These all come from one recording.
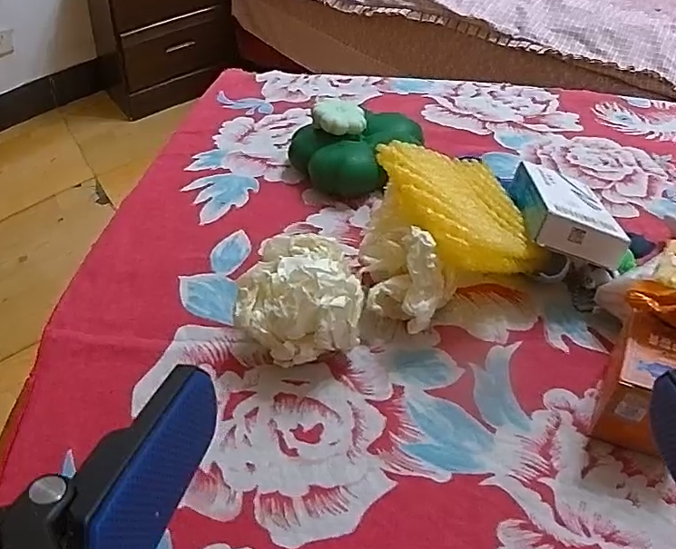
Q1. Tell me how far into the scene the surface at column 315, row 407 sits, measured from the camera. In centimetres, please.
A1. Approximately 24.9 cm

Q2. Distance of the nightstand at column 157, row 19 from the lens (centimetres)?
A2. Approximately 148.4 cm

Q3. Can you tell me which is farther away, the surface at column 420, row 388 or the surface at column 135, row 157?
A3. The surface at column 135, row 157

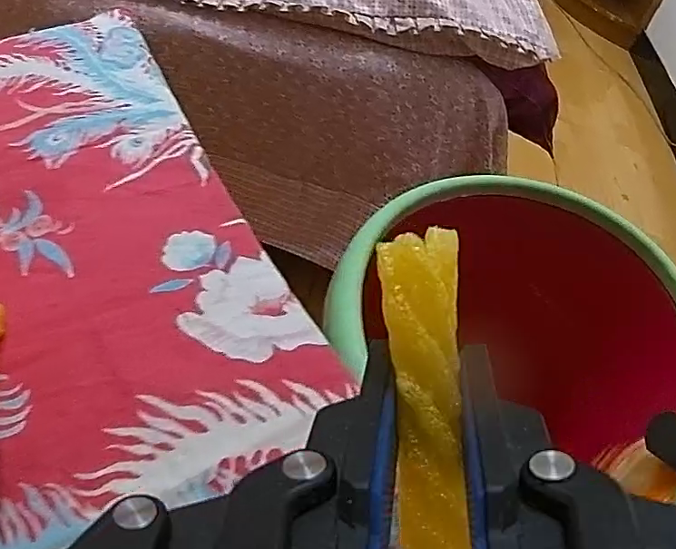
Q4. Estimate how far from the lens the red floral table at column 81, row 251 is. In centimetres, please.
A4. Approximately 23.5 cm

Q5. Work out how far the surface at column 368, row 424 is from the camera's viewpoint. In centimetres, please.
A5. Approximately 8.9 cm

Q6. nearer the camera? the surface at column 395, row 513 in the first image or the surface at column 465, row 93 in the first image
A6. The surface at column 395, row 513 in the first image

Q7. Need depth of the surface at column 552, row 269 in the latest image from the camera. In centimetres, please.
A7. Approximately 38.6 cm

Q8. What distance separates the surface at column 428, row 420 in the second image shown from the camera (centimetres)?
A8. Approximately 10.5 cm

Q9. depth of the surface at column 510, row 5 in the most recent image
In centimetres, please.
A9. Approximately 59.3 cm

